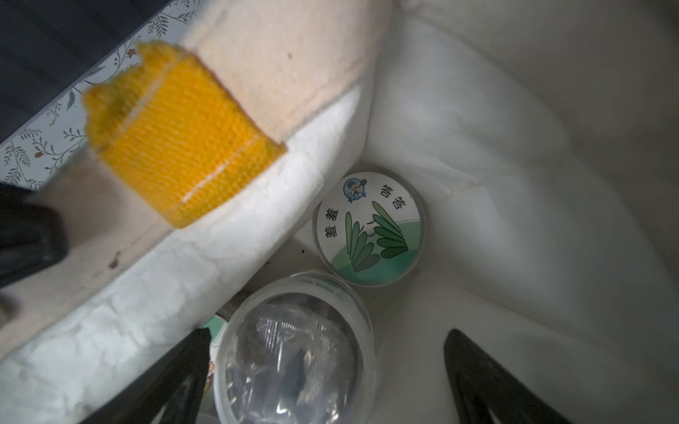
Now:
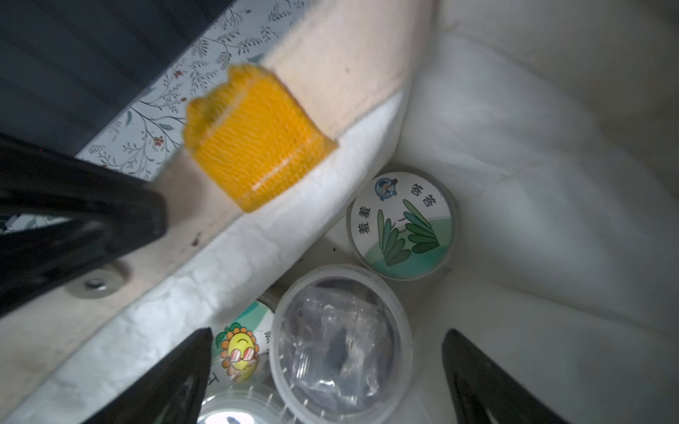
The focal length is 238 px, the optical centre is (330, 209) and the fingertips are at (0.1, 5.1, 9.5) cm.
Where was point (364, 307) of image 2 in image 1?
[325, 325]
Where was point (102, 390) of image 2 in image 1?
out of view
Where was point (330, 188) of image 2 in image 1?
[279, 200]
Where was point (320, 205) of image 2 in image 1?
[267, 220]
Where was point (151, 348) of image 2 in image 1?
[58, 396]
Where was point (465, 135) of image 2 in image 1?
[433, 138]
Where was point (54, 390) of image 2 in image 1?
out of view
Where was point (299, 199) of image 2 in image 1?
[242, 213]
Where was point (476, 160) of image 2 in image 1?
[445, 165]
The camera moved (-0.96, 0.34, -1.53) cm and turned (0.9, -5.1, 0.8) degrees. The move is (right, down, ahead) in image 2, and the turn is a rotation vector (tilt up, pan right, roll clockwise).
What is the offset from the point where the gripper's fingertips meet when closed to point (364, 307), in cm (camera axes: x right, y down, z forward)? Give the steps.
Match in image 1: (325, 325)
Lens distortion: small
Corrected for the turn = (325, 325) rotated by (-0.9, 5.1, -0.8) degrees = (348, 330)
Shift in y = 330 − 307 = 23 px
Pixels from centre = 330 − 209 = 121 px
Depth = (focal length × move down − pixels from centre × move ahead) ÷ shift = (238 × 0.34 − 121 × (-1.53)) ÷ 23 = (80.92 − (-185.13)) ÷ 23 = 266.05 ÷ 23 = 11.6 cm
Right of the camera ≈ 1.7 cm
Down from the camera ≈ 4.5 cm
Offset = (right, down, depth) − fingertips = (1.7, 4.5, 11.6) − (0.1, 5.1, 9.5) = (1.6, -0.6, 2.1) cm
Between the fingers? no
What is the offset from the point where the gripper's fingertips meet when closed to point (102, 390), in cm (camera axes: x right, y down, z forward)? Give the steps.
Match in image 1: out of view, so can't triangulate
Estimated depth ≈ 9.3 cm
Right of the camera ≈ -8.9 cm
Down from the camera ≈ 6.6 cm
Offset = (right, down, depth) − fingertips = (-8.9, 6.6, 9.3) − (0.1, 5.1, 9.5) = (-9.0, 1.5, -0.2) cm
Between the fingers? no
